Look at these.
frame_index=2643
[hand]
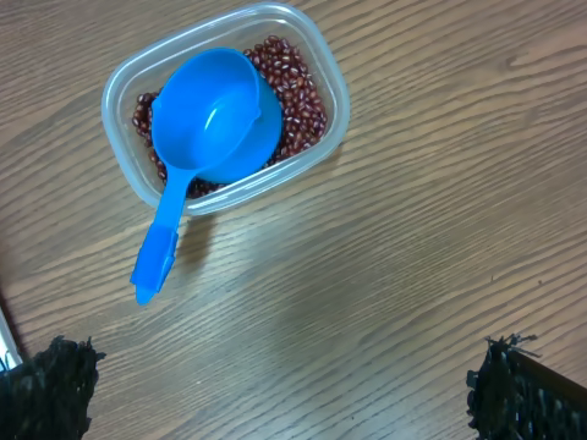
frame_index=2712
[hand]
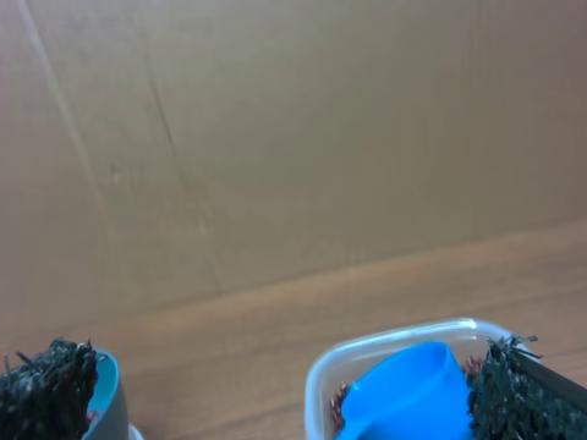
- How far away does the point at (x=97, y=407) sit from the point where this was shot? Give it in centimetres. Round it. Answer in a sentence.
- It's 35 centimetres away.
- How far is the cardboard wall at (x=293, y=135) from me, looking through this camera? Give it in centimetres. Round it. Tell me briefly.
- Approximately 55 centimetres.
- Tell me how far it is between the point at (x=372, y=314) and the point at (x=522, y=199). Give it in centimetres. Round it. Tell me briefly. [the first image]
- Estimated: 17 centimetres.
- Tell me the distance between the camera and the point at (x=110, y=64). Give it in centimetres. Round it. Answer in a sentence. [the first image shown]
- It's about 33 centimetres away.
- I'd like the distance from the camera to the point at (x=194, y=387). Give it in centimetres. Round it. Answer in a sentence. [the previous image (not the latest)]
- I'd estimate 33 centimetres.
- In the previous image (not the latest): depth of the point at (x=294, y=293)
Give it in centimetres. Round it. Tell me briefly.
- 34 centimetres, roughly.
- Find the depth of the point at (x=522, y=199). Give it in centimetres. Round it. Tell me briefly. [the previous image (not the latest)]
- Close to 35 centimetres.
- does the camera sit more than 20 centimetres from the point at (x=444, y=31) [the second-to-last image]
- Yes
